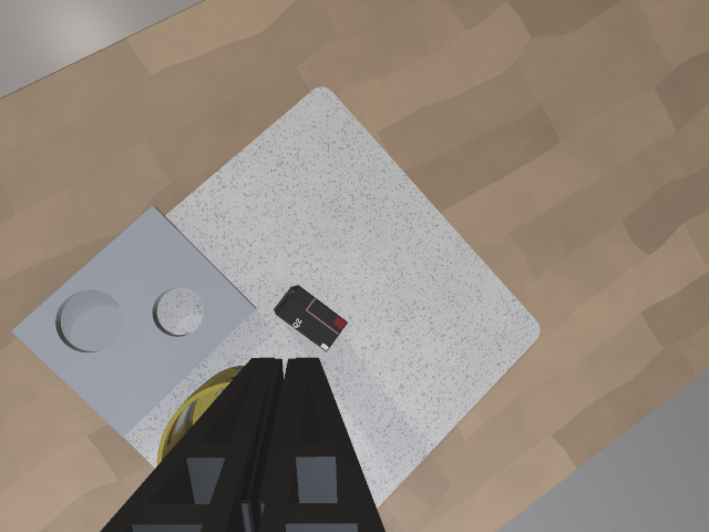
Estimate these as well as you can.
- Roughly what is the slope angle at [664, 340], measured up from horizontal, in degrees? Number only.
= 0
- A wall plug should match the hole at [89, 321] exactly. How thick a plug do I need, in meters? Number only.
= 0.051
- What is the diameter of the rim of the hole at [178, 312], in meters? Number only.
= 0.041
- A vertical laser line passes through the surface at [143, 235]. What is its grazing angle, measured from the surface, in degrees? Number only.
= 90
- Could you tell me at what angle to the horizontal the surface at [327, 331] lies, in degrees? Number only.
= 0
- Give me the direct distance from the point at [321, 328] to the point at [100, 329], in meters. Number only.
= 0.206
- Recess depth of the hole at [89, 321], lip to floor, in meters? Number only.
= 0.010
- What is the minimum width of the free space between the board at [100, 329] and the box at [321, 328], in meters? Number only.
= 0.015
